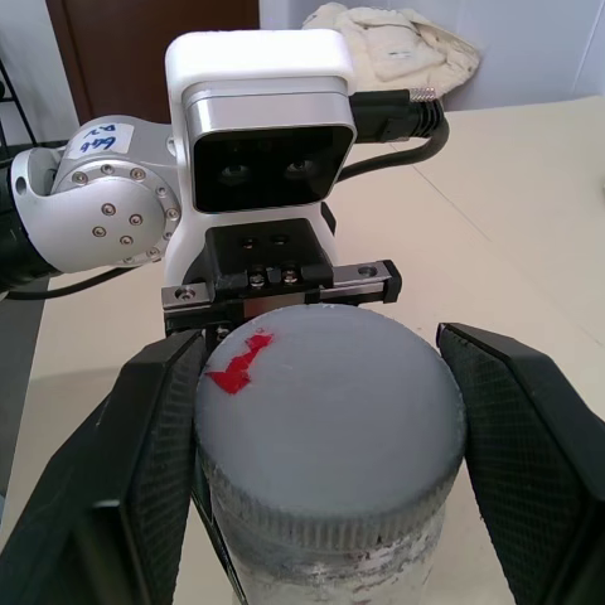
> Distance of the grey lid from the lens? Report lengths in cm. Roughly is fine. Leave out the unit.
8
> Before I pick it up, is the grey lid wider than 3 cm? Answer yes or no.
Yes.
